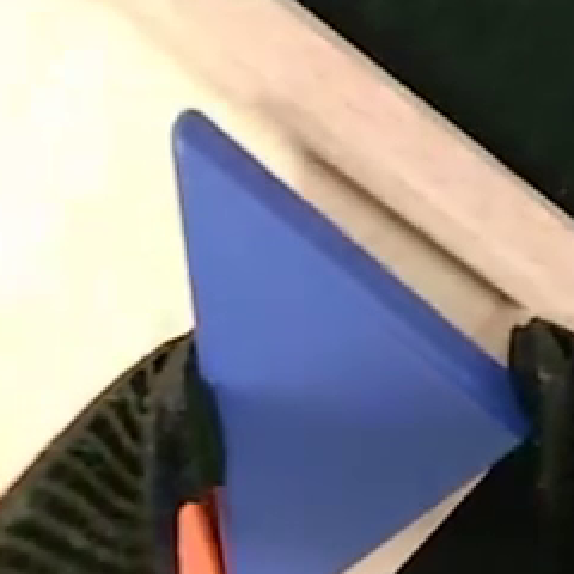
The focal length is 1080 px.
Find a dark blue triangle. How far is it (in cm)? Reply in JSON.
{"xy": [362, 410], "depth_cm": 11.1}
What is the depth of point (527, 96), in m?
0.12
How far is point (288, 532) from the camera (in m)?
0.12
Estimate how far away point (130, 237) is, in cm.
12.1
